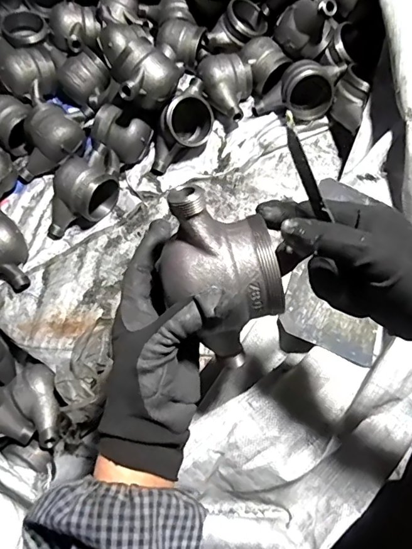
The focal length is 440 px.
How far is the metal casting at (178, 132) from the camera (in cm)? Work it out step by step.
Edge pixels: (212, 110), (151, 171)
Physical size ≈ 14.3 cm
Apparent size = √((212 - 151)² + (171 - 110)²) = 86 px
Distance = focal length × physical size / apparent size = 440 × 14.3 / 86 = 73.2 cm
